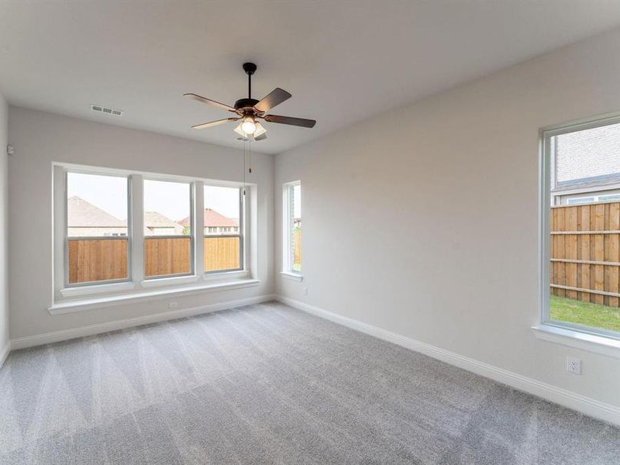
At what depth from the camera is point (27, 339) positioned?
3.34 meters

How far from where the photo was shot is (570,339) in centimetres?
242

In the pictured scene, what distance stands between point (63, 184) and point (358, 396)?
448cm

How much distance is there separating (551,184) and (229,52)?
2.99 m

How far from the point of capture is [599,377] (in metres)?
2.32

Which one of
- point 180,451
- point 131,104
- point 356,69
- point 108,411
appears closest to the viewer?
point 180,451

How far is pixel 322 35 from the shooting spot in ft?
7.33

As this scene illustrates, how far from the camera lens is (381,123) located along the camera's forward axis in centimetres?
382

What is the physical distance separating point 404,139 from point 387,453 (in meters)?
3.11

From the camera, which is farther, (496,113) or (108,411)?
(496,113)

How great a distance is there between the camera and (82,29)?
2.09 m

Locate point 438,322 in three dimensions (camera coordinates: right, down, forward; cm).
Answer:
(140, 100, 328)

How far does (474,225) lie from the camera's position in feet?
9.80

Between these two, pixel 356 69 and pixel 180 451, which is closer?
pixel 180 451

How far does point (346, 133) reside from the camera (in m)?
4.30

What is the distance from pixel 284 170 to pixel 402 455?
4618mm

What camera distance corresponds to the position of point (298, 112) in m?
3.66

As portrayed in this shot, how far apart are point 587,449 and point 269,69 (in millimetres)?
3733

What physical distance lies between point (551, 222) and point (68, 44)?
430 centimetres

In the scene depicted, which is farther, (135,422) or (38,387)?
(38,387)

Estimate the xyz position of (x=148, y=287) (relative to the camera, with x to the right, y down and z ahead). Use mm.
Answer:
(-2567, 875, 4464)

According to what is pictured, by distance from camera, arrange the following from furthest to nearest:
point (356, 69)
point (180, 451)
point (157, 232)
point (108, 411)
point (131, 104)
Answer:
point (157, 232), point (131, 104), point (356, 69), point (108, 411), point (180, 451)

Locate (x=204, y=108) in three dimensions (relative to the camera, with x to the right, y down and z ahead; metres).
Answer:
(-1.29, -1.52, 3.47)
